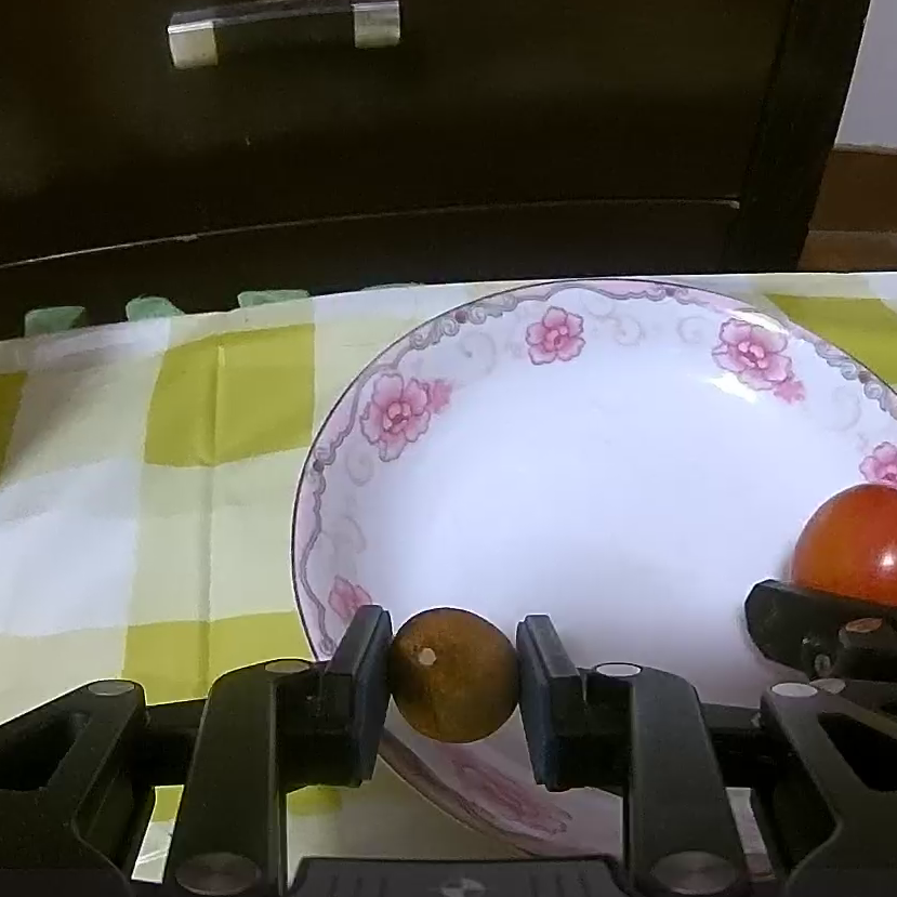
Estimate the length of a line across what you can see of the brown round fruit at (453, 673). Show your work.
Actual size ≈ 2.5 cm
Edges: (453, 608), (453, 741)
Size in the image = 741 − 608 = 133 px
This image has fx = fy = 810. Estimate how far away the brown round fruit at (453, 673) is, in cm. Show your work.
Distance = focal length × actual size ÷ size in the image = 810 × 2.5 ÷ 133 = 15.2 cm
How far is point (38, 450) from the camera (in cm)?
24.5
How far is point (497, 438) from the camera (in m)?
0.241
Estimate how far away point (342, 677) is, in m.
0.114
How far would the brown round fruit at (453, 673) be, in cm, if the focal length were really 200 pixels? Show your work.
Distance = focal length × actual size ÷ size in the image = 200 × 2.5 ÷ 133 = 3.8 cm
